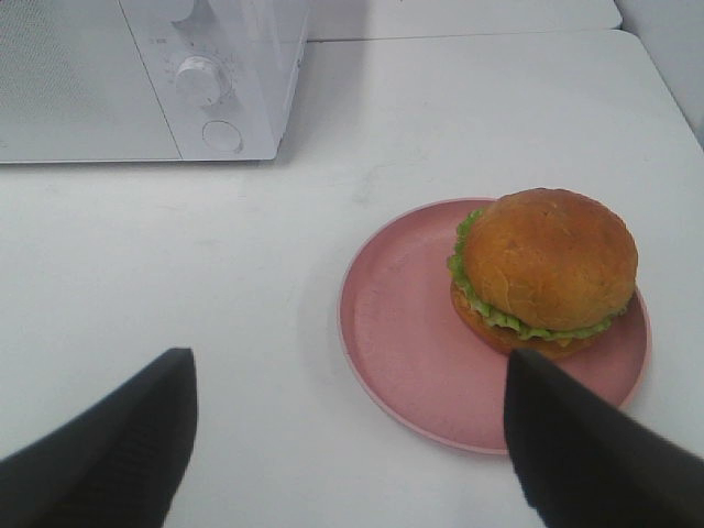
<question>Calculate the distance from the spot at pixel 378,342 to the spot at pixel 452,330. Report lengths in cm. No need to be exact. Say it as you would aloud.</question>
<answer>five centimetres</answer>
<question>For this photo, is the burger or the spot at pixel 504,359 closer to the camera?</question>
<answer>the burger</answer>
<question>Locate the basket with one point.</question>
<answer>not in view</answer>
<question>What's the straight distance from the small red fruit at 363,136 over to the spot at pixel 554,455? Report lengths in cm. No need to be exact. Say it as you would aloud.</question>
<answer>not found</answer>
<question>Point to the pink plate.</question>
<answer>403,330</answer>
